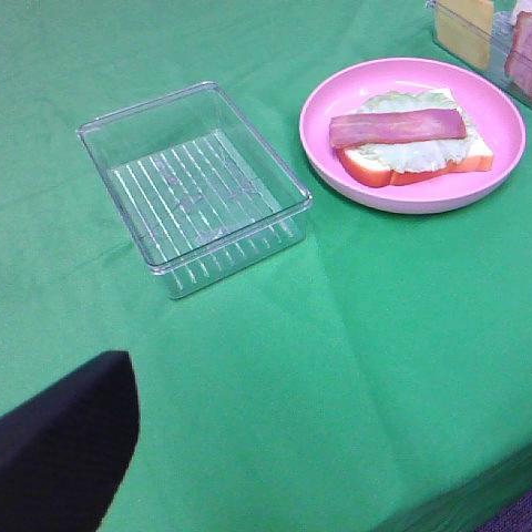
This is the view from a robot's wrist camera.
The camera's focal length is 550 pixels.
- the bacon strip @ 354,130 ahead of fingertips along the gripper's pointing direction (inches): 16.1
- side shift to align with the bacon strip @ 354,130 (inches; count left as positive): -0.7
